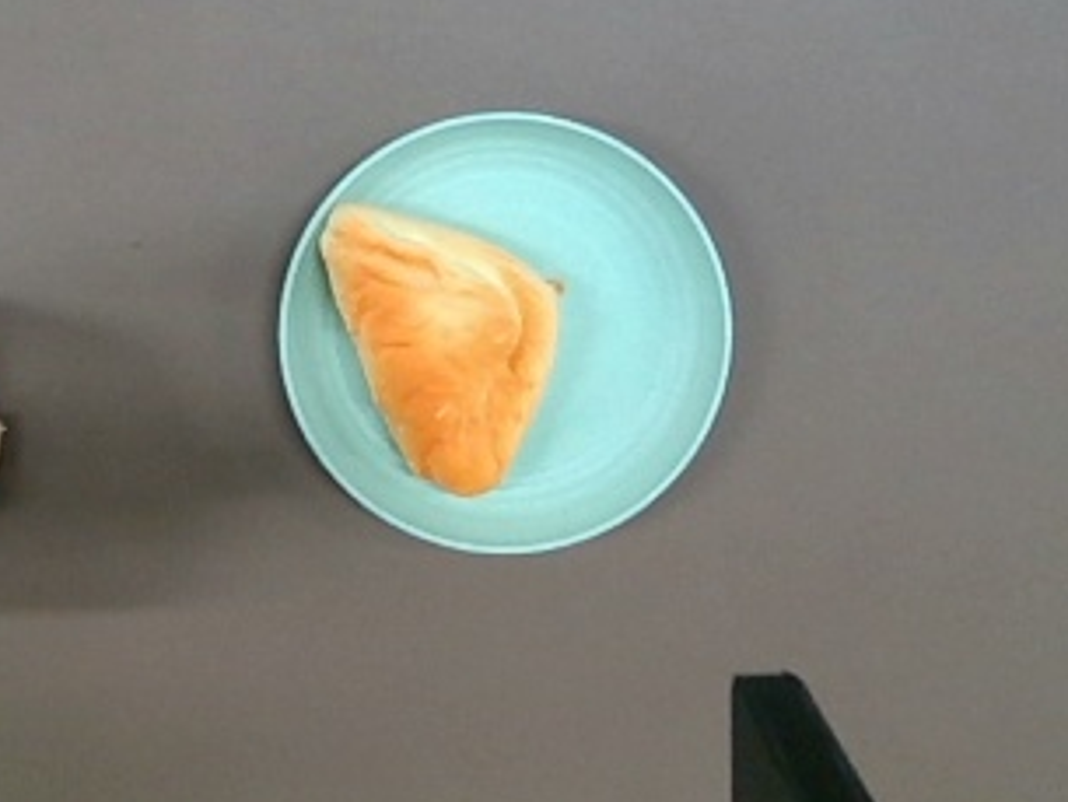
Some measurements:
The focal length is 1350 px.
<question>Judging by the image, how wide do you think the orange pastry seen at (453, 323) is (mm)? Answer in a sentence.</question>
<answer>From the image, the width of the orange pastry seen at (453, 323) is estimated at 93 millimetres.</answer>
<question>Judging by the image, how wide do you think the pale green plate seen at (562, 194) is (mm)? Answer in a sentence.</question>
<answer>From the image, the width of the pale green plate seen at (562, 194) is estimated at 200 millimetres.</answer>
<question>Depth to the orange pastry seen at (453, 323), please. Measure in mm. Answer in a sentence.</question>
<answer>In camera coordinates, the orange pastry seen at (453, 323) has a depth of 581 millimetres.</answer>
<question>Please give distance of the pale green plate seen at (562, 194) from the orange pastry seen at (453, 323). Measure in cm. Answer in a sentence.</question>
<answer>The segment joining the pale green plate seen at (562, 194) and the orange pastry seen at (453, 323) has a length of 7.8 centimetres.</answer>
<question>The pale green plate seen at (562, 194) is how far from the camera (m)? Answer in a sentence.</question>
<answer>Along the camera's viewing axis, the pale green plate seen at (562, 194) is 0.603 metres out.</answer>
